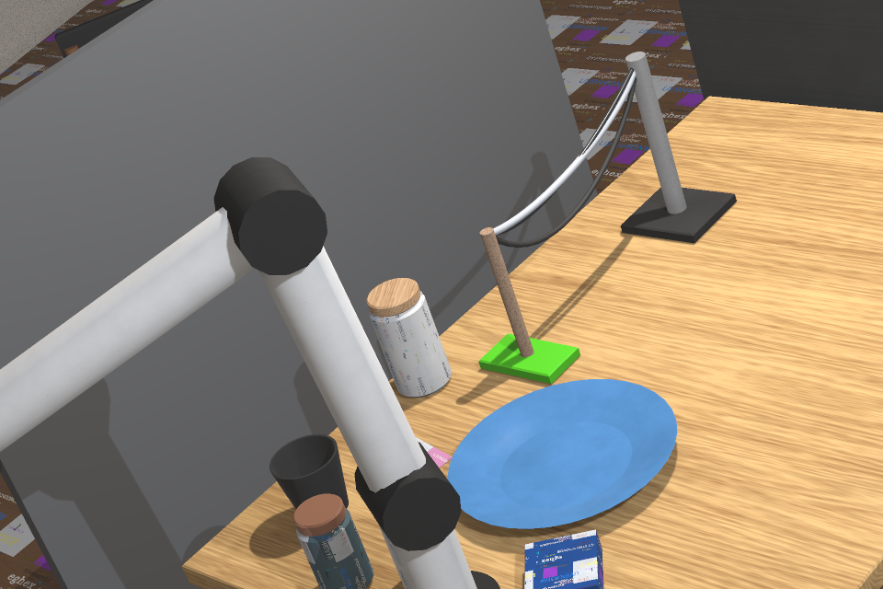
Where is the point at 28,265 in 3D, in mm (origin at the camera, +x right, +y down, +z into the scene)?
(-514, -36, 2347)

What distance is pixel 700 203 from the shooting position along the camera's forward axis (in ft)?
8.252

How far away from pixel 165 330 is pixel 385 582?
1.590 ft

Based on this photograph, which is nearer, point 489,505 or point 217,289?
point 217,289

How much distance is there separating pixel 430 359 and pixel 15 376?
0.711 meters

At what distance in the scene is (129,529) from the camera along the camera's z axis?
8.282 ft

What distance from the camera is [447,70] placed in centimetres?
283.3

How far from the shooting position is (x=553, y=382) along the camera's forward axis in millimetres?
2289

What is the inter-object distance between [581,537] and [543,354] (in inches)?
15.31

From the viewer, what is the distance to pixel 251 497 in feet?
8.778

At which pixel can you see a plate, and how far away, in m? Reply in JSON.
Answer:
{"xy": [563, 453], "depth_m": 2.153}

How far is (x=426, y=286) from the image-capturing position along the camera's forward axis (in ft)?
9.417

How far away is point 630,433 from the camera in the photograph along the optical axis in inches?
84.39

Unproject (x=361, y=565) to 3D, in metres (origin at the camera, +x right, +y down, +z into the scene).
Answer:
(-0.087, 0.294, 2.041)

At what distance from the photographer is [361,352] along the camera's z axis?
175.6 centimetres

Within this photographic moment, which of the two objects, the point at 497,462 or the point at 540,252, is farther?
the point at 540,252

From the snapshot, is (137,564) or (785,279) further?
(137,564)

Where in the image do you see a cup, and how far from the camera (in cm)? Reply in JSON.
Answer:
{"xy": [309, 468], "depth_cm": 221.8}

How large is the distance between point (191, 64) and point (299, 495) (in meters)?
0.647
